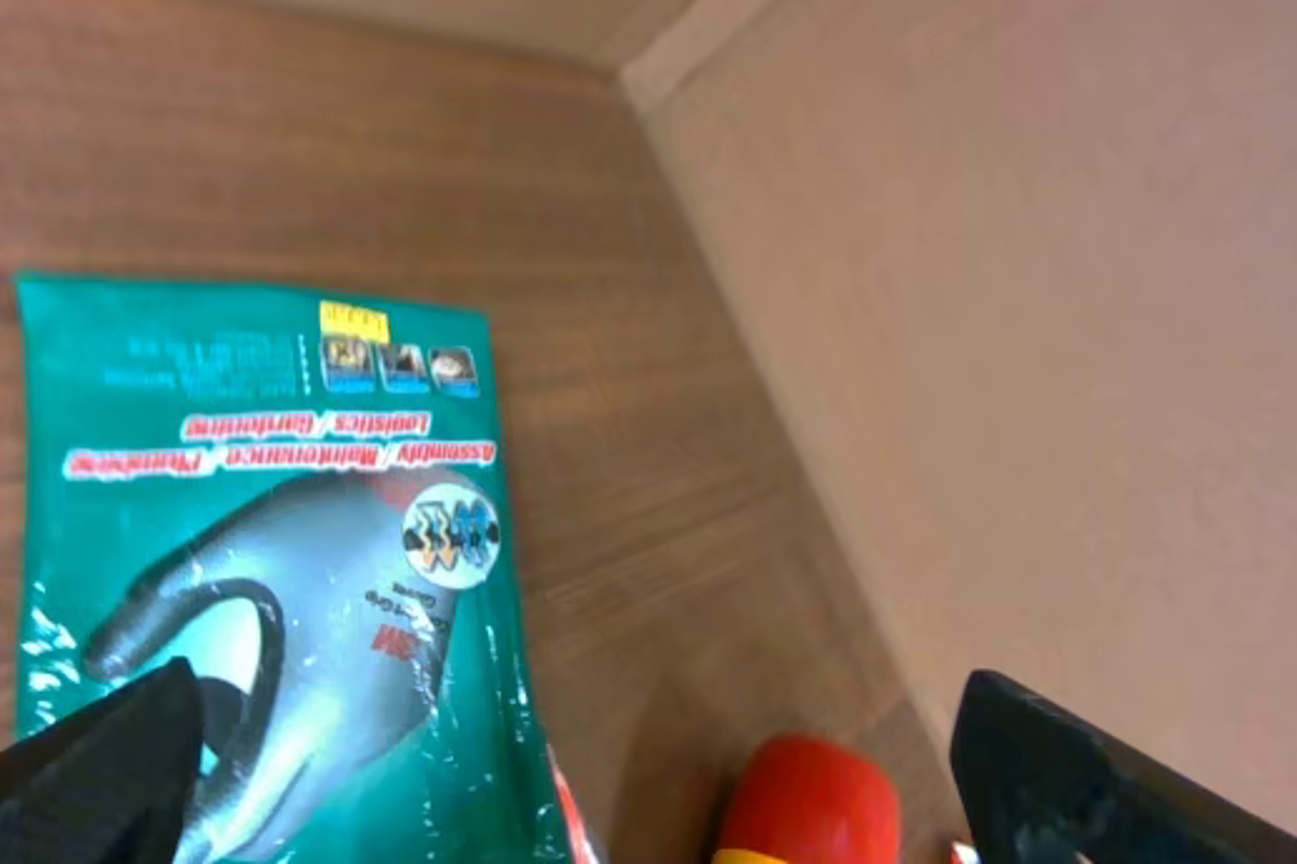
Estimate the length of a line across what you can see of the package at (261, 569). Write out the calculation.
Physical size ≈ 13.7 cm
Edges: (26, 569), (514, 569)
Size in the image = 514 − 26 = 488 px
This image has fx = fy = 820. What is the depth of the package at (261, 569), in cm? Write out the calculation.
Distance from the camera = focal length × physical size ÷ size in the image = 820 × 13.7 ÷ 488 = 23.0 cm
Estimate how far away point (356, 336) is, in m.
0.275
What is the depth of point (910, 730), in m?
0.437
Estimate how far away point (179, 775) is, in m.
0.089
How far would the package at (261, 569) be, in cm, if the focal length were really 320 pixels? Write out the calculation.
Distance from the camera = focal length × physical size ÷ size in the image = 320 × 13.7 ÷ 488 = 9.0 cm
